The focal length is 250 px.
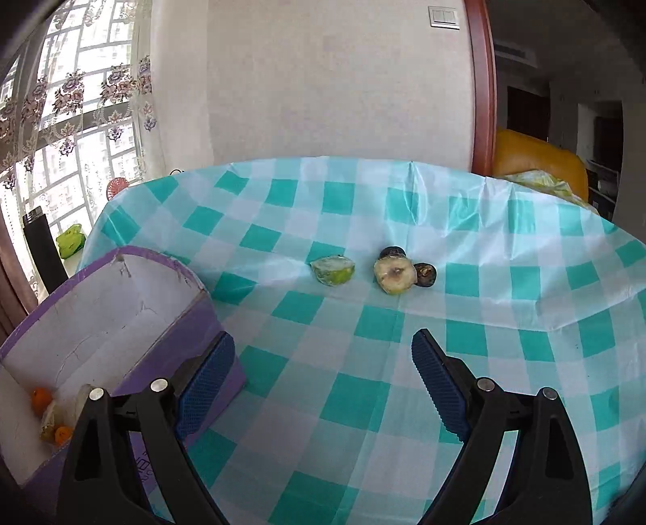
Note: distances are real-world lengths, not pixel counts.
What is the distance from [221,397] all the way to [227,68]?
959 mm

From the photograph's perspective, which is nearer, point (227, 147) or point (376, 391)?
point (376, 391)

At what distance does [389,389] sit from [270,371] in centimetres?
12.8

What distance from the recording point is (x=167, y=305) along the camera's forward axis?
279 millimetres

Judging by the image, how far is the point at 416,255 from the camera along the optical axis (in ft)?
1.275

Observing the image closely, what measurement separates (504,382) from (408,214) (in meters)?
0.295

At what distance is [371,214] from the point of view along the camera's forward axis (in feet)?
1.330

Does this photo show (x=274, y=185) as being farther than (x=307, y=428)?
Yes

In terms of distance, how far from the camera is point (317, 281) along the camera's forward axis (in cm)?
38.4

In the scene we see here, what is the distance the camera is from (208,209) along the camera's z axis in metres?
0.413

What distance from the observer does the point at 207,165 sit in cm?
73.7

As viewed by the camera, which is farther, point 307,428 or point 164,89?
point 164,89

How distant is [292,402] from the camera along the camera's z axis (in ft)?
0.713

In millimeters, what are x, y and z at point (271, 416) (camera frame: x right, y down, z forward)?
(-51, 141, 203)

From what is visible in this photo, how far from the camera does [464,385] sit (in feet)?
0.223

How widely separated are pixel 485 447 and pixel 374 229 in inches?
15.10

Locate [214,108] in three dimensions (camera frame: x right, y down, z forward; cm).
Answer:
(-36.7, -53.2, 64.6)

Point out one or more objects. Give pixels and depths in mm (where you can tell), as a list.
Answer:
- yellow chair (537, 162)
- pale cut fruit (395, 276): 346 mm
- wrapped green half fruit (332, 269): 350 mm
- box (101, 315)
